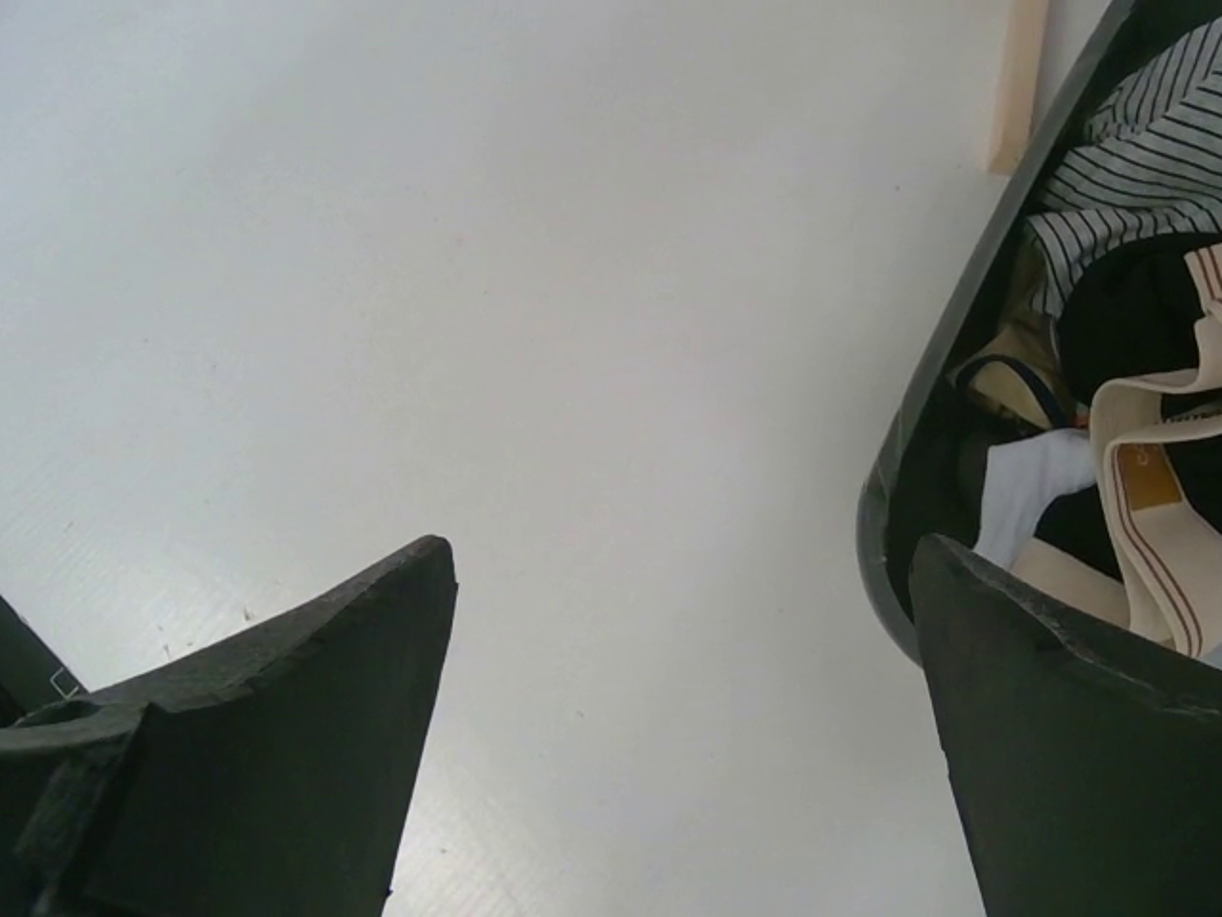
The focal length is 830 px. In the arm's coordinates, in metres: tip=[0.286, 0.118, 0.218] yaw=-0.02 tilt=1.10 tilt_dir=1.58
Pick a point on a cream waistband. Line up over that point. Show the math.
Cream waistband: pixel (1213, 365)
Going straight down, the gripper lands at: (715, 600)
Gap right in the picture ~ 0.148 m
Gap up in the picture ~ 0.061 m
Picture right, in the arm's axes = (cos(yaw), sin(yaw)) = (cos(-0.02), sin(-0.02)) = (1.000, -0.020)
Picture up, in the arm's axes = (-sin(yaw), cos(yaw)) = (0.020, 1.000)
Move = gap right * picture right + gap up * picture up = 0.148 * (1.000, -0.020) + 0.061 * (0.020, 1.000) = (0.149, 0.058) m
Goal = tip + move = (0.286, 0.118) + (0.149, 0.058) = (0.435, 0.176) m
Distance to move = sqrt(0.149**2 + 0.058**2) = 0.160 m
Lined up before the move (within 0.02 m)? 0.160 >= 0.02, so no
